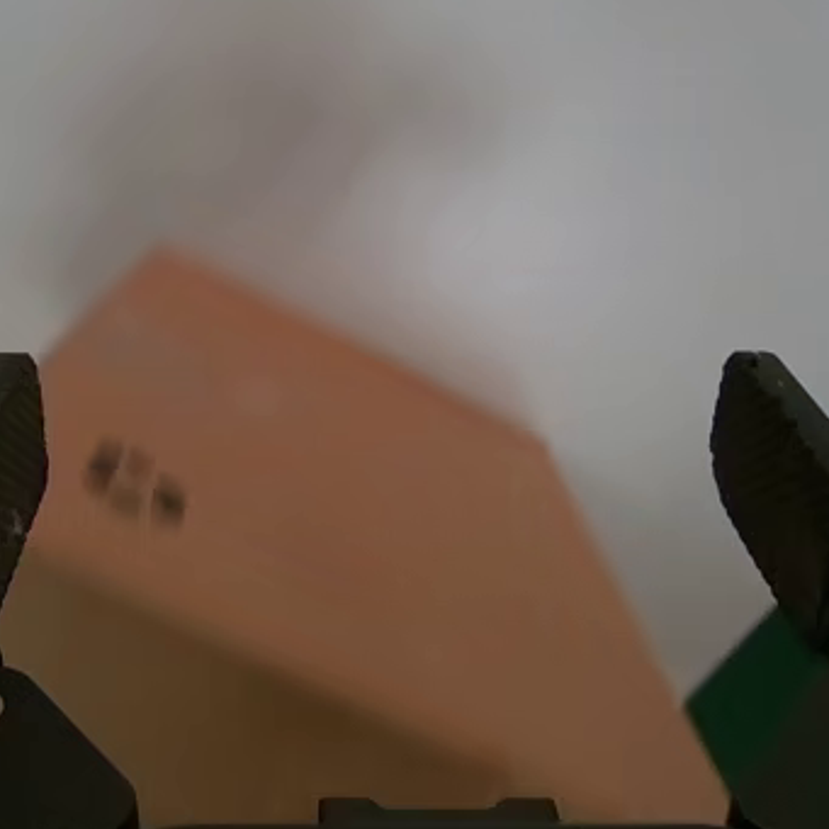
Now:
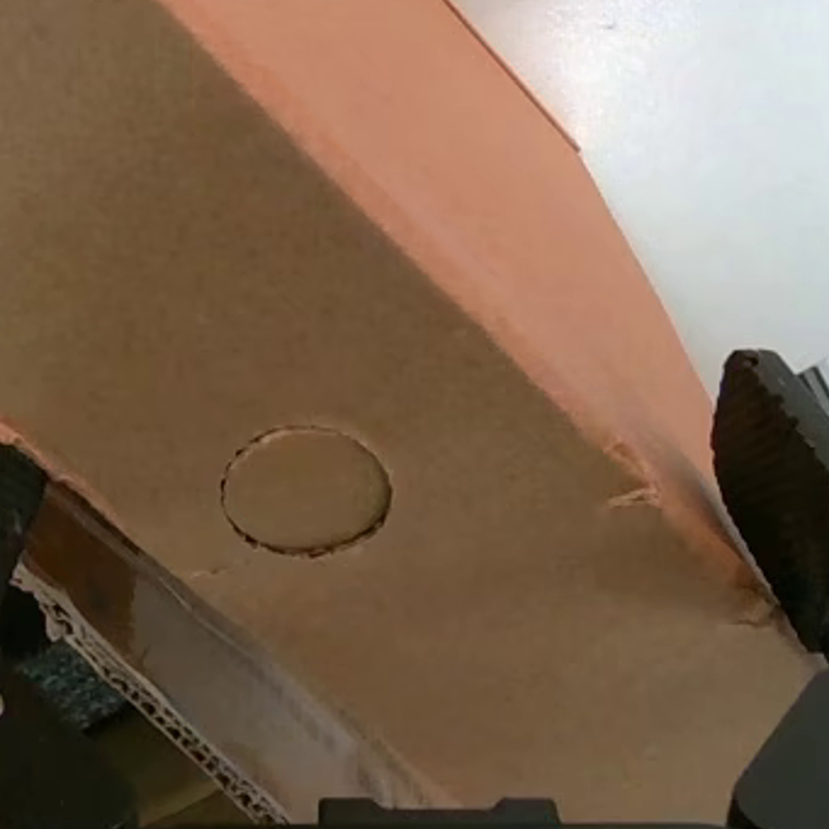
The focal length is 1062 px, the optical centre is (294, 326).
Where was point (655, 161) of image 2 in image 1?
[607, 437]
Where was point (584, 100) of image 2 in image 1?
[529, 411]
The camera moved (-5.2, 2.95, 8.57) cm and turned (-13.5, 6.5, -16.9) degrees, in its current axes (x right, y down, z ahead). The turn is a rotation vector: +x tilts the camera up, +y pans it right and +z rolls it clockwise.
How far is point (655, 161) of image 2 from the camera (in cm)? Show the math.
Same point in image 1: (607, 437)
Lens distortion: small
With the camera's turn undone = (607, 437) rotated by (13.5, -6.5, 16.9) degrees = (472, 256)
Disparity in x = 472 - 655 = -183 px
Pixels from centre = 472 - 294 = 178 px
Depth = (focal length * move right - pixels from centre * move ahead) / disparity = (1062 * (-5.2) - 178 * 8.57) / (-183) = (-5522.4 - 1525.46) / (-183) = -7047.86 / (-183) = 38.5 cm
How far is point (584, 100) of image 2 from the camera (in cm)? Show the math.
Same point in image 1: (529, 411)
Lens distortion: small
With the camera's turn undone = (529, 411) rotated by (13.5, -6.5, 16.9) degrees = (409, 210)
Disparity in x = 409 - 584 = -175 px
Pixels from centre = 409 - 294 = 115 px
Depth = (focal length * move right - pixels from centre * move ahead) / disparity = (1062 * (-5.2) - 115 * 8.57) / (-175) = (-5522.4 - 985.55) / (-175) = -6507.95 / (-175) = 37.2 cm
